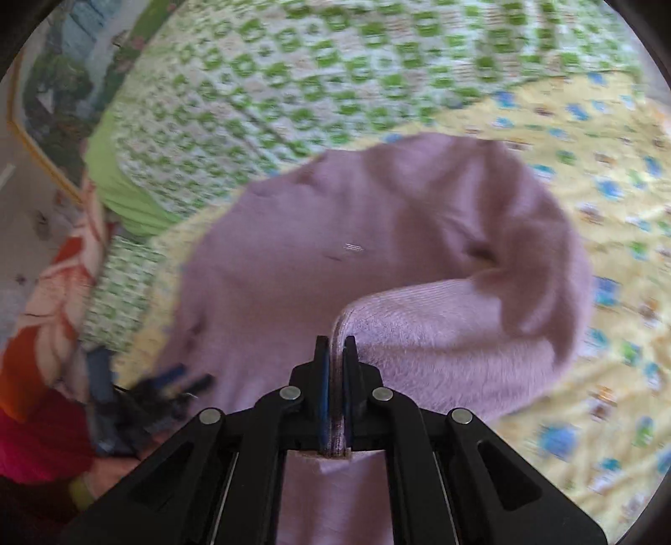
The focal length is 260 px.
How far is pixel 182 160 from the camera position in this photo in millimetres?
460

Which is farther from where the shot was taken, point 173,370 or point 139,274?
point 139,274

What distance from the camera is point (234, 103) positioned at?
1.172 feet

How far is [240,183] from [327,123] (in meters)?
0.249

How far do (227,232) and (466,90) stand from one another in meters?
0.486

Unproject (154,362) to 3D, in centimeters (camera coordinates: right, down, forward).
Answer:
(-40.1, 19.4, 45.7)

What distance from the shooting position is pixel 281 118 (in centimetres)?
38.8

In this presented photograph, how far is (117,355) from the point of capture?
0.568 meters

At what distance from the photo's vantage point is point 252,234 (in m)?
0.413

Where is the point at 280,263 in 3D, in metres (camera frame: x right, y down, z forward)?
(-0.071, -0.018, 0.349)

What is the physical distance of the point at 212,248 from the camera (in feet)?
1.443

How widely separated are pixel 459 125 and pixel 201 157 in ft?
1.644

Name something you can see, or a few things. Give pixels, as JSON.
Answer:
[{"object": "orange-and-red floral fabric", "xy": [50, 315]}]

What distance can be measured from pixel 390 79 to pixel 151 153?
1.710 ft

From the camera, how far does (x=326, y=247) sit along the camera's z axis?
12.74 inches

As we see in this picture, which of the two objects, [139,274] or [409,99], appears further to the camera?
[139,274]

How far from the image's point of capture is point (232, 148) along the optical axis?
444mm
